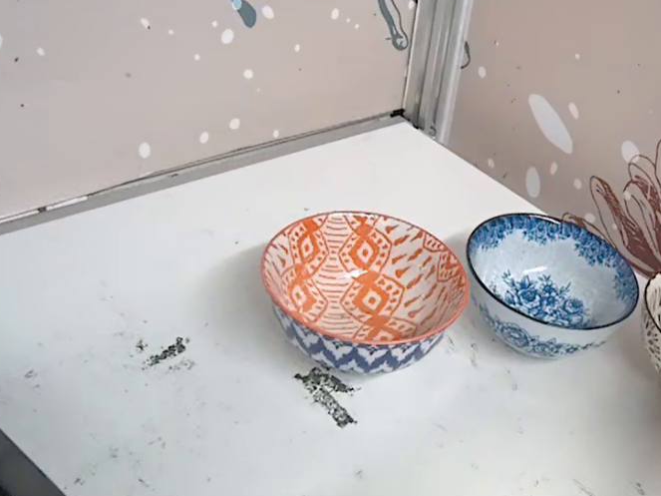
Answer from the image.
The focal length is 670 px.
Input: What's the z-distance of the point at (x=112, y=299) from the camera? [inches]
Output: approx. 17.9 in
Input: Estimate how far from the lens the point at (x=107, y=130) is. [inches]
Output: approx. 22.3 in
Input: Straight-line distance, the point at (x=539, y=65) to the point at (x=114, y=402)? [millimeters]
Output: approx. 458 mm
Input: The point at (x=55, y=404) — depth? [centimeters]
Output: approx. 38.9 cm
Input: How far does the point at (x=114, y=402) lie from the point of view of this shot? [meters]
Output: approx. 0.392 m
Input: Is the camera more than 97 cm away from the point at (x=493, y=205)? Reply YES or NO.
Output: NO
